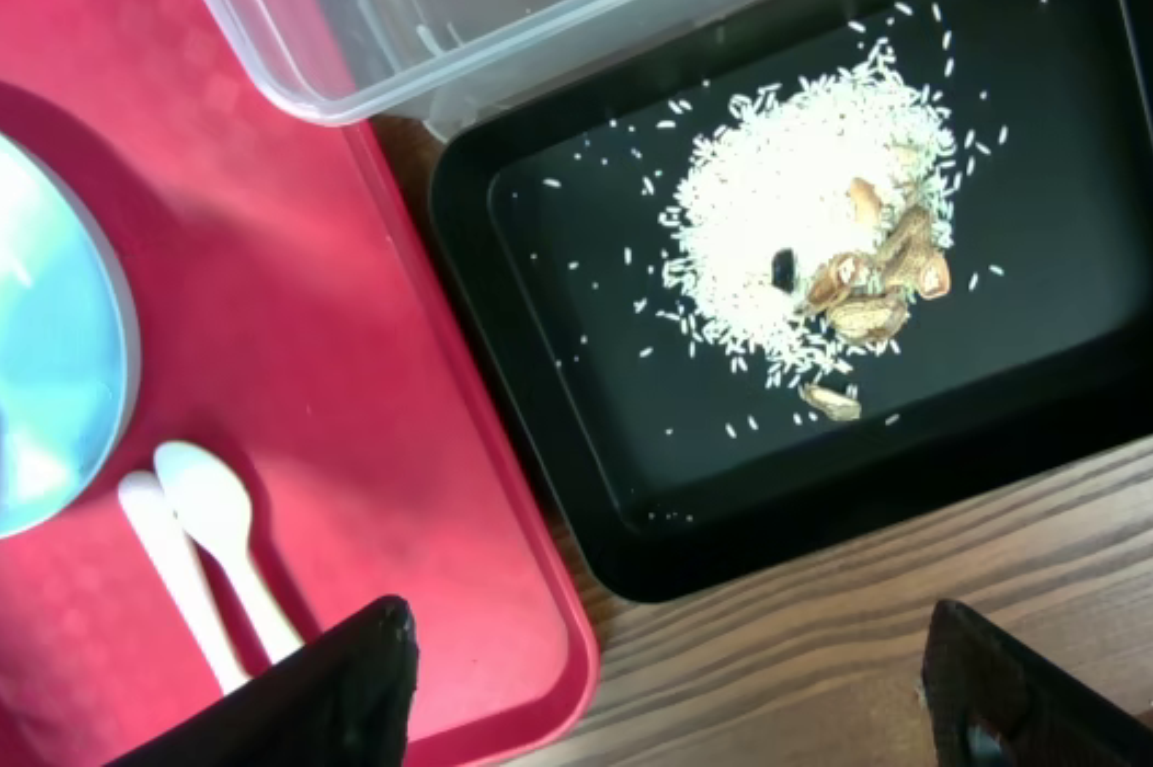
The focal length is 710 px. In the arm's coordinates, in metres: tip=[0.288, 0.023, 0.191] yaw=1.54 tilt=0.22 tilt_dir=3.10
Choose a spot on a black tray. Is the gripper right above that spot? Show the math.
Black tray: pixel (1129, 332)
Where the gripper would land: (669, 358)
Gap right in the image ≈ 0.184 m
Gap up in the image ≈ 0.012 m
Image right, in the arm's axes = (cos(yaw), sin(yaw)) = (cos(1.54), sin(1.54)) = (0.031, 1.000)
Image up, in the arm's axes = (-sin(yaw), cos(yaw)) = (-1.000, 0.031)
Move = gap right × image right + gap up × image up = 0.184 × (0.031, 1.000) + 0.012 × (-1.000, 0.031) = (-0.006, 0.184) m
Target = tip + move = (0.288, 0.023) + (-0.006, 0.184) = (0.282, 0.207) m
Distance to move = √((-0.006)² + 0.184²) = 0.184 m
Lined up (within 0.02 m)? 0.184 ≥ 0.02, so no
